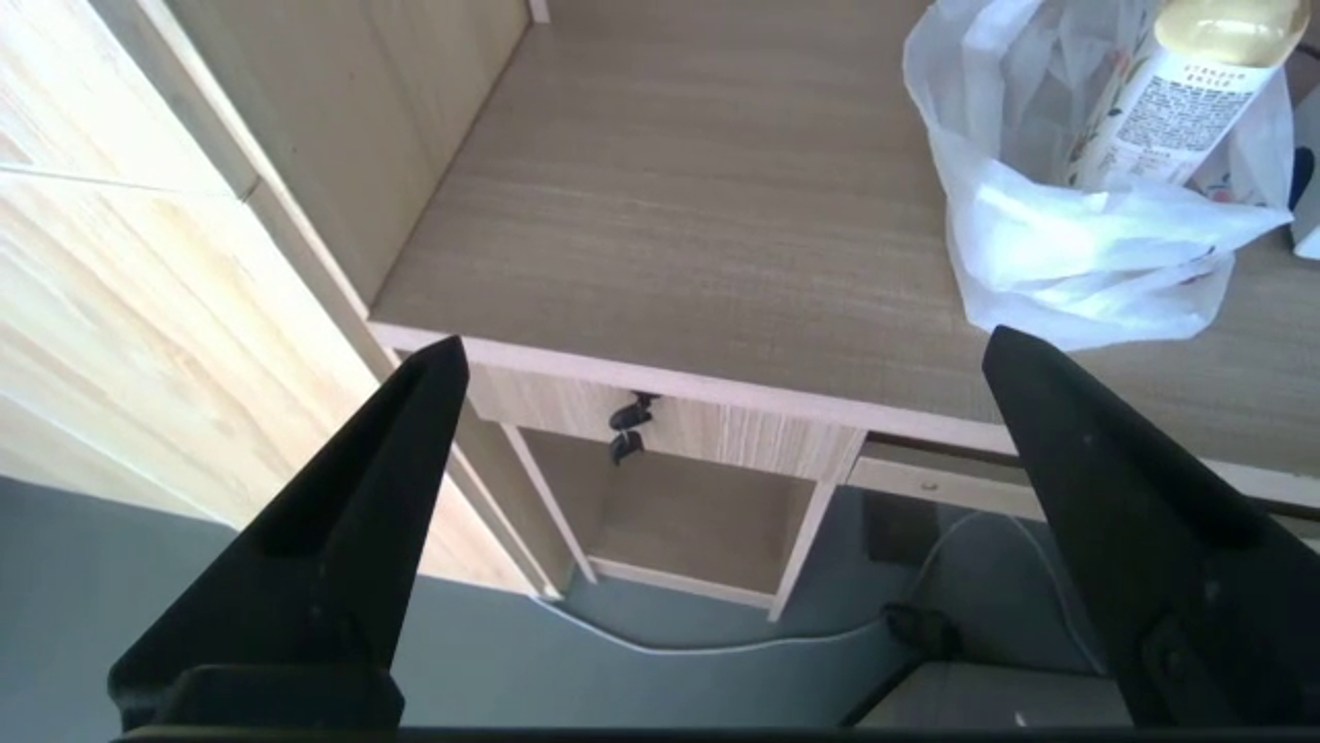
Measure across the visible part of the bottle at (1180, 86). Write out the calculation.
Physical span ≈ 6.5 cm
Endpoints: (1131, 48), (1230, 126)
Apparent span = √((1230 - 1131)² + (126 - 48)²) = 126 px
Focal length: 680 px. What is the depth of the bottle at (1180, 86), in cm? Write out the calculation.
Depth = focal length · physical span / apparent span = 680 · 6.5 / 126 = 35.1 cm
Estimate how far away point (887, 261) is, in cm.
41.9
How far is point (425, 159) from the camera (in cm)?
45.1
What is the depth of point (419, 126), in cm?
43.7
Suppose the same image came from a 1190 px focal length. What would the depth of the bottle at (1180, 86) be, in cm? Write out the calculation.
Depth = focal length · physical span / apparent span = 1190 · 6.5 / 126 = 61.4 cm
